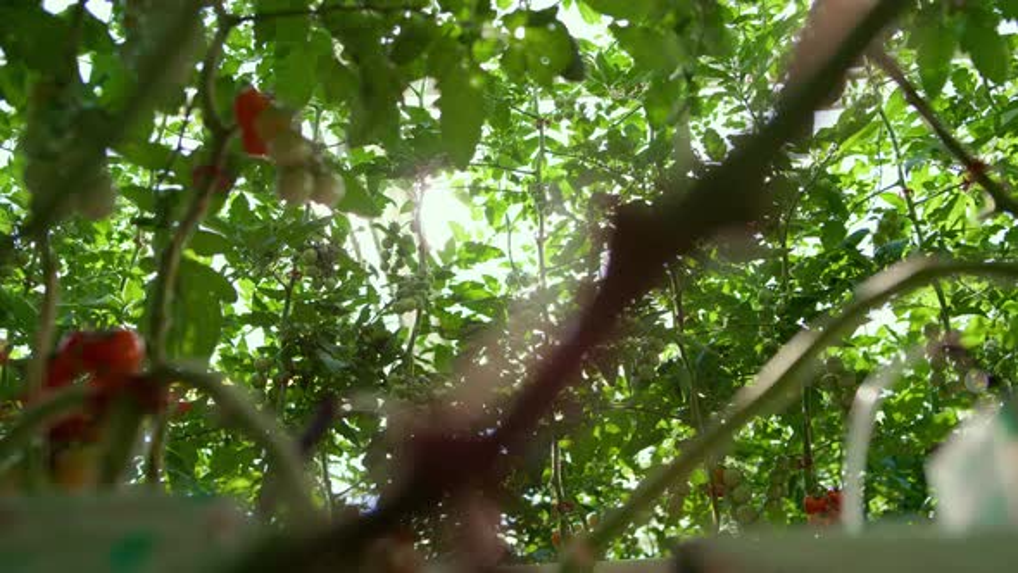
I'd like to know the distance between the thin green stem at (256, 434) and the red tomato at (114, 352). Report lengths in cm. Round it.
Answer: Best guess: 27 cm.
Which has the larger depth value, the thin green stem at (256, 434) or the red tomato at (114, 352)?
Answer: The red tomato, it's more distant.
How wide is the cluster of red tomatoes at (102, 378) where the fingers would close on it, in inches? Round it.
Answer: I'd say 4 in.
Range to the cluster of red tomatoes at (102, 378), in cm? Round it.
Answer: It's about 118 cm away.
